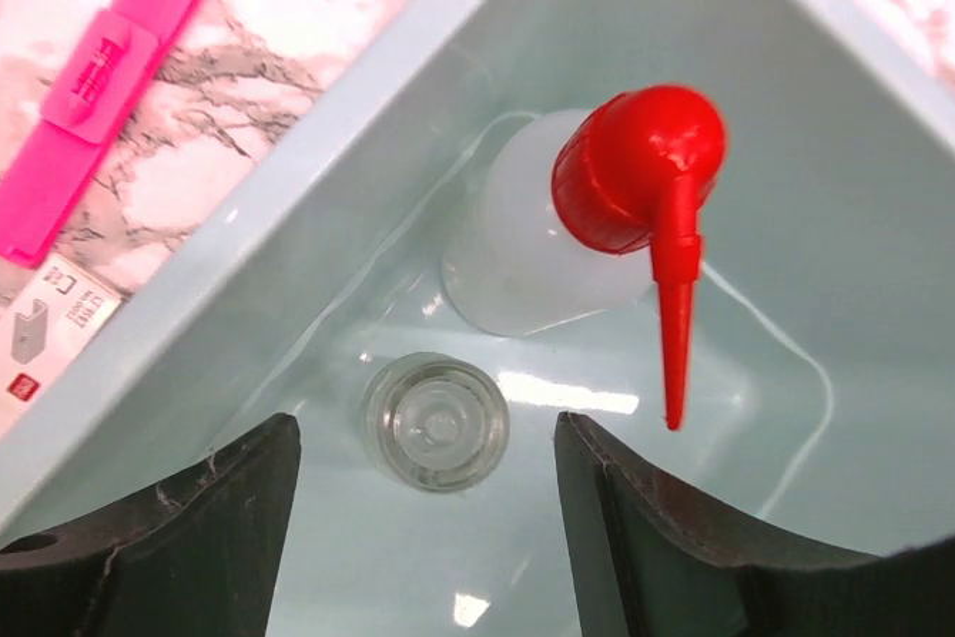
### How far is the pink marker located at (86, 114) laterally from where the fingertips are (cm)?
13.5 cm left or so.

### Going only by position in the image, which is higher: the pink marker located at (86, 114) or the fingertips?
The pink marker located at (86, 114) is higher in the image.

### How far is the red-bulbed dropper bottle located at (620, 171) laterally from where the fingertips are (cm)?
4.1 cm right or so.

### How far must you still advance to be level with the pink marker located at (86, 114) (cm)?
Looks like 13.9 cm.

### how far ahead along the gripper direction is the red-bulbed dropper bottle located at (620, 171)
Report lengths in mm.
I'd say 31 mm.

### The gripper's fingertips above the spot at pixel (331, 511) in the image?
Yes.

